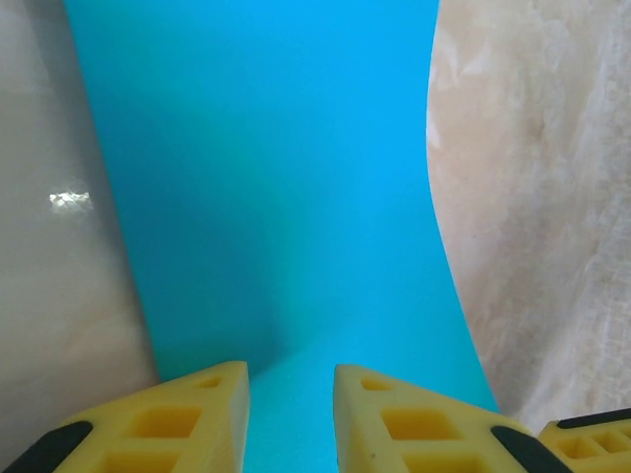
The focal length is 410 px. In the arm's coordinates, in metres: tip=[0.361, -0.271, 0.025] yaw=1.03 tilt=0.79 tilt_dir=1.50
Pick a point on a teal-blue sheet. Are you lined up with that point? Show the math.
Teal-blue sheet: at (257, 102)
Where the gripper would land if lowered vertically: (269, 369)
Gap right in the picture ≈ -0.003 m
Gap up in the picture ≈ 0.063 m
Picture right, in the arm's axes = (cos(yaw), sin(yaw)) = (cos(1.03), sin(1.03)) = (0.515, 0.857)
Picture up, in the arm's axes = (-sin(yaw), cos(yaw)) = (-0.857, 0.515)
Move = gap right · picture right + gap up · picture up = -0.003 · (0.515, 0.857) + 0.063 · (-0.857, 0.515) = (-0.056, 0.030) m
Target = tip + move = (0.361, -0.271) + (-0.056, 0.030) = (0.305, -0.241) m
Length of the move = √((-0.056)² + 0.030²) = 0.064 m
Lined up (within 0.02 m)? 0.064 ≥ 0.02, so no
